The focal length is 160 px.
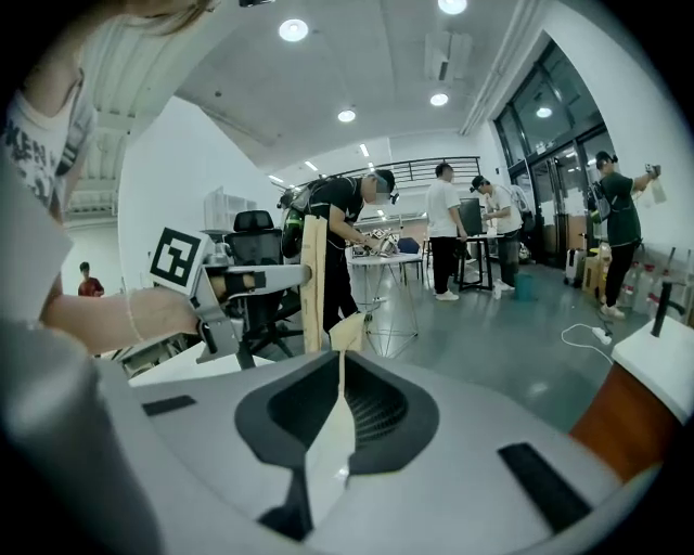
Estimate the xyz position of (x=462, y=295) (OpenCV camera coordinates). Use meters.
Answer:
(1.493, 0.302, 1.848)

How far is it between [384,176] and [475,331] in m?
1.441

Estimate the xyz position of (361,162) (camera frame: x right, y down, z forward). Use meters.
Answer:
(0.675, -5.174, 6.793)

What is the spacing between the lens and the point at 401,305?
6.228 ft

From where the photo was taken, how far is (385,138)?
5.125 m

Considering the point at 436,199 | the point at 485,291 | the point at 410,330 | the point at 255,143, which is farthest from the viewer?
the point at 255,143

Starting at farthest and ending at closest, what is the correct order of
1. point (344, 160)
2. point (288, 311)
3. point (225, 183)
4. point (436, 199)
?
point (344, 160) > point (225, 183) > point (436, 199) > point (288, 311)

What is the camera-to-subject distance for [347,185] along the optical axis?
41.93 inches

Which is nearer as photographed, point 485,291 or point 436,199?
point 436,199

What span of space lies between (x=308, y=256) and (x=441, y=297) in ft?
6.679

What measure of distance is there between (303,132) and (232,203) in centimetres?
466.5

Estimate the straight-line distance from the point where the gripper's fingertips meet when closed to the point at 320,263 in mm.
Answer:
136

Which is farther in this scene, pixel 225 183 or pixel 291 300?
pixel 225 183

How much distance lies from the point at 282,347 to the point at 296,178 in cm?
800.2

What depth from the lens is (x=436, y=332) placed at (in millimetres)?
1234

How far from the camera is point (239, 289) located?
6.48 inches

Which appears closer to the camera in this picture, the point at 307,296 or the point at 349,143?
the point at 307,296

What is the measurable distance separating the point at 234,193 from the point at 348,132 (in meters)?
4.813

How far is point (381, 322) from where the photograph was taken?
1.549m

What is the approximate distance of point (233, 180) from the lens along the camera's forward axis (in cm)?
250.4

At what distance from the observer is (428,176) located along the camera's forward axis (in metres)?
4.569

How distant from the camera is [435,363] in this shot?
0.899 metres

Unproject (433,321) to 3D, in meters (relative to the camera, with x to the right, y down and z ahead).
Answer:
(0.812, 0.466, 1.403)

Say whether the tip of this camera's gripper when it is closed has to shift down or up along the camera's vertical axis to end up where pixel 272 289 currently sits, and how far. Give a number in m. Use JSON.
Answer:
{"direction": "up", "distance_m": 0.032}

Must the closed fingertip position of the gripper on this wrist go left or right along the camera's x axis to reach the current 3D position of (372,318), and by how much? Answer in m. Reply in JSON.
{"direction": "right", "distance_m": 0.271}

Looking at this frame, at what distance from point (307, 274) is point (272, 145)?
763.5 centimetres

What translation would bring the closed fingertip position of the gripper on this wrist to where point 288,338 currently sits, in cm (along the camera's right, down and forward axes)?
(-51.9, 55.0, 126.1)
